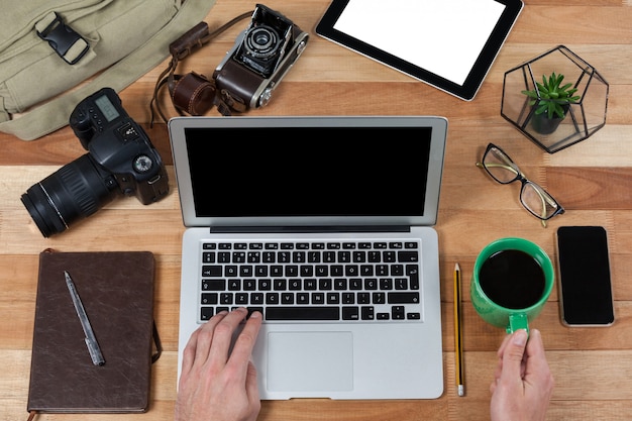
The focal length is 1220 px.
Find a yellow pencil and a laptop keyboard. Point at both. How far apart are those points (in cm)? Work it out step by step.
Yellow pencil: at (458, 334), depth ~ 149.6 cm
Laptop keyboard: at (312, 281), depth ~ 150.3 cm
Offset across the image ~ 19.1 cm
Depth offset = 150.3 - 149.6 = 0.7 cm
Distance = sqrt(offset across the image**2 + depth offset**2) = sqrt(19.1**2 + 0.7**2) = 19.1 cm
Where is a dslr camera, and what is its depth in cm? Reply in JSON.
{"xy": [98, 167], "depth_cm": 150.7}
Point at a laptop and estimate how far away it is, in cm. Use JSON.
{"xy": [318, 247], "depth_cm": 151.7}
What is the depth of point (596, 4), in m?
1.633
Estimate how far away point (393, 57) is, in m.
1.604
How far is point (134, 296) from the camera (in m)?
1.513
